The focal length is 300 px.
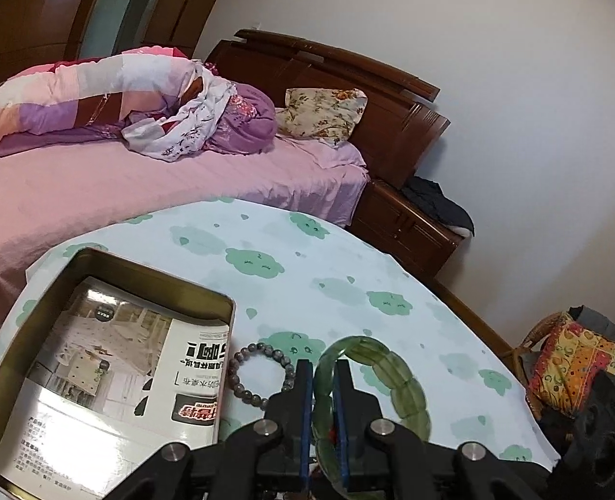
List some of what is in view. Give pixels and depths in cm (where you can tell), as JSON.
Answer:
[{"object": "printed leaflet", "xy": [122, 384], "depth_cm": 16.8}, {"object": "wicker chair", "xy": [540, 332], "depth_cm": 81.2}, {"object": "open metal tin", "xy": [1, 369]}, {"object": "green jade bangle", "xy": [406, 384]}, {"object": "pink bed", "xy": [74, 200], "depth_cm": 51.0}, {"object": "grey bead bracelet", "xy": [260, 369]}]

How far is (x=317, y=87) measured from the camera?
1.594 meters

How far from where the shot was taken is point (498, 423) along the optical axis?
0.835ft

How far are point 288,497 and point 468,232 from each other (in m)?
1.423

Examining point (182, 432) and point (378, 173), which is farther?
point (378, 173)

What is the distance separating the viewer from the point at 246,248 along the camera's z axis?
1.148ft

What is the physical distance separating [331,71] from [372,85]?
29.8cm

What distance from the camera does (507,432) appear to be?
24.5 cm

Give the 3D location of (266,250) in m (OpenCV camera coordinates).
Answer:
(-0.050, 0.000, 0.362)

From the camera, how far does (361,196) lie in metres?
1.440

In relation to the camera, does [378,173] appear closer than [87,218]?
No

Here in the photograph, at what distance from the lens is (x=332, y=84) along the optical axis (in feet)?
5.086

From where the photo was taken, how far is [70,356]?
0.159 metres

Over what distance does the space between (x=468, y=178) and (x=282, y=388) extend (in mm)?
1587

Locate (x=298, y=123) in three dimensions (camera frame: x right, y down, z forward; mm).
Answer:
(-48, -629, 1386)

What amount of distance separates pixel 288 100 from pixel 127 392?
1686 mm

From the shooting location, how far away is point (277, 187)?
0.963m
